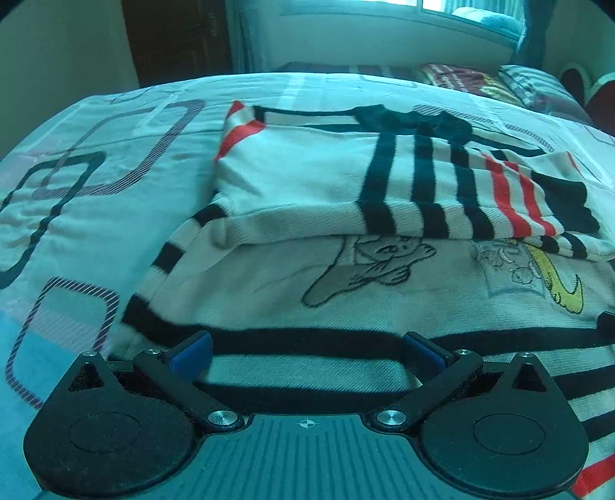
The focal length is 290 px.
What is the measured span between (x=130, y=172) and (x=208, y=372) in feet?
0.803

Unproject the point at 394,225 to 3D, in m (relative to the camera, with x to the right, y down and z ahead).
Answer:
(0.054, -0.027, 0.176)

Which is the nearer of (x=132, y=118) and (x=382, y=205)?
(x=382, y=205)

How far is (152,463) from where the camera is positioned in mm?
41

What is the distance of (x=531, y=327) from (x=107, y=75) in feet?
8.023

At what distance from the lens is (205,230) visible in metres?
0.169

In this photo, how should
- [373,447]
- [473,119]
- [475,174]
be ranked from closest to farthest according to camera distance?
1. [373,447]
2. [475,174]
3. [473,119]

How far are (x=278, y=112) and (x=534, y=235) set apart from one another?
28.1cm

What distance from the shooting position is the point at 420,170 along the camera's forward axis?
0.210 metres

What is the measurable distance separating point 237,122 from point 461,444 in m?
0.309

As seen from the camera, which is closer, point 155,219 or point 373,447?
point 373,447

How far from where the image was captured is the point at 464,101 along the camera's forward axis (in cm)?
36.8

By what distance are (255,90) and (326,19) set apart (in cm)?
156.7

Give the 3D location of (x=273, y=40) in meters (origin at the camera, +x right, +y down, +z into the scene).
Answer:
(-0.225, -1.460, 1.422)

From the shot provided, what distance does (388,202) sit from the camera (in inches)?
7.00

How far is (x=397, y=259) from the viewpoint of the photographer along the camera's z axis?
0.577 feet

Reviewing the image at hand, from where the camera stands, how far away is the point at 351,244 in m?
0.182

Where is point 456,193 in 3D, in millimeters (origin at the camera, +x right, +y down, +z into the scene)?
(113, -57, 195)

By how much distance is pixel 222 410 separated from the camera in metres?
0.064

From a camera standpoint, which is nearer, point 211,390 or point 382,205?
point 211,390

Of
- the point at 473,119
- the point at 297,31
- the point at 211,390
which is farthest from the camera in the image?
the point at 297,31

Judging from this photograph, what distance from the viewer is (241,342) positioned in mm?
148

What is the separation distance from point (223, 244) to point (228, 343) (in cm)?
6.0
